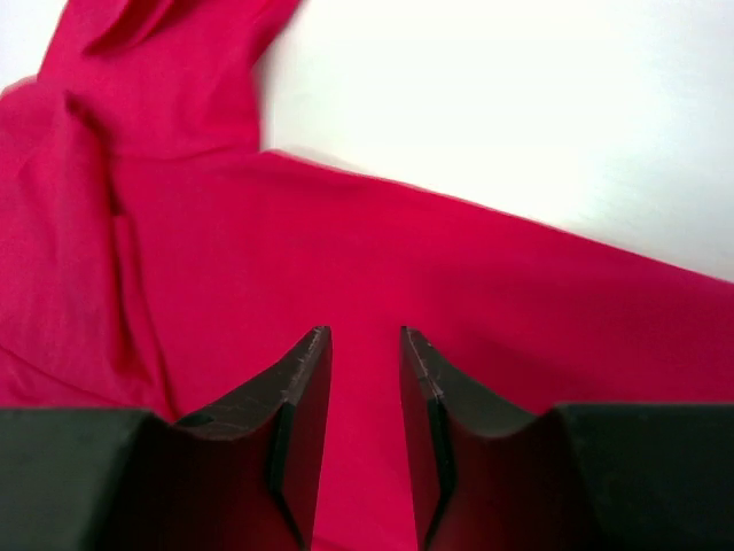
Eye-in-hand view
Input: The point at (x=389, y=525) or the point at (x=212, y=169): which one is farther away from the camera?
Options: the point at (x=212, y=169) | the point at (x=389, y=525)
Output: the point at (x=212, y=169)
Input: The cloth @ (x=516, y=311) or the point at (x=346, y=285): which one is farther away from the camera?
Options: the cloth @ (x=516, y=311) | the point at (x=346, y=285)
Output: the point at (x=346, y=285)
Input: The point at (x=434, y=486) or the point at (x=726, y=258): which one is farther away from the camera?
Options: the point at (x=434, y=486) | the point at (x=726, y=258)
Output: the point at (x=726, y=258)
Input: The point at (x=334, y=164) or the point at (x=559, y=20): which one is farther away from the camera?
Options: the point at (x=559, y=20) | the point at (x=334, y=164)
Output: the point at (x=334, y=164)
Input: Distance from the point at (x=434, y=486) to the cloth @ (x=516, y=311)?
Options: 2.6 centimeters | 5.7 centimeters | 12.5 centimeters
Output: 12.5 centimeters
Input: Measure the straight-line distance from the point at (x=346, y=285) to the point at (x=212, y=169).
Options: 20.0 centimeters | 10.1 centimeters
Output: 10.1 centimeters
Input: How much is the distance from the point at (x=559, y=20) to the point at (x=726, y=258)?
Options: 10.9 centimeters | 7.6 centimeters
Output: 10.9 centimeters
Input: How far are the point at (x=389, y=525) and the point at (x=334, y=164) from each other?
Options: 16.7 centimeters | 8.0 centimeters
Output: 16.7 centimeters
